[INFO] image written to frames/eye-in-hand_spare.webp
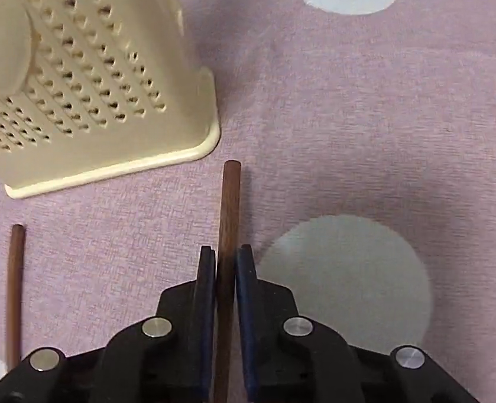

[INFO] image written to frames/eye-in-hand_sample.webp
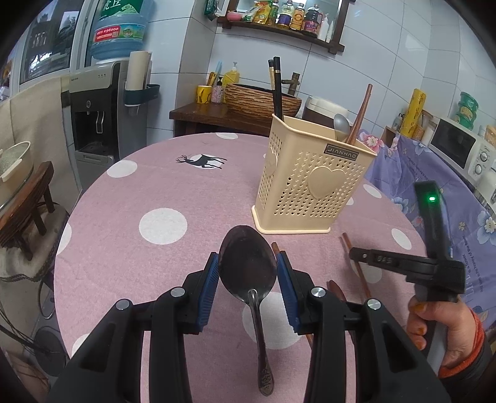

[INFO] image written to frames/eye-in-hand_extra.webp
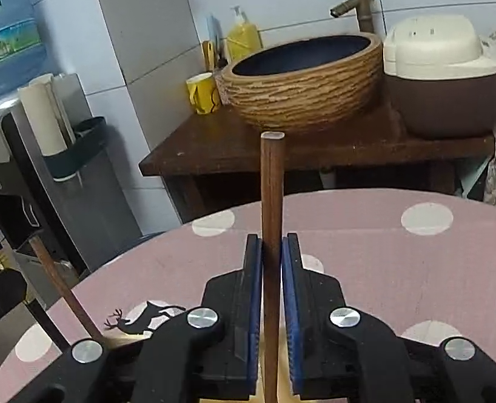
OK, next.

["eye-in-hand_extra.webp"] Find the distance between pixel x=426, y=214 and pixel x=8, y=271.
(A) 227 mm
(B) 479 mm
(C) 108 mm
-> (B) 479 mm
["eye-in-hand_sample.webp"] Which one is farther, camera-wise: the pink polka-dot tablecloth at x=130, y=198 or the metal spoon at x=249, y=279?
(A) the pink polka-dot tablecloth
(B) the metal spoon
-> (A) the pink polka-dot tablecloth
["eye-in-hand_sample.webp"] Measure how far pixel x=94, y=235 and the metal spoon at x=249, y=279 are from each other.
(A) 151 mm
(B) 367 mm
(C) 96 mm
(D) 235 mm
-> (D) 235 mm
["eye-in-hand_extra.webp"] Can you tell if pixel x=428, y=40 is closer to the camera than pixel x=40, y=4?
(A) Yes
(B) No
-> (A) Yes
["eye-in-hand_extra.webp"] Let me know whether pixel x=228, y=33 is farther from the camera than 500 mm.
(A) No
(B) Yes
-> (B) Yes
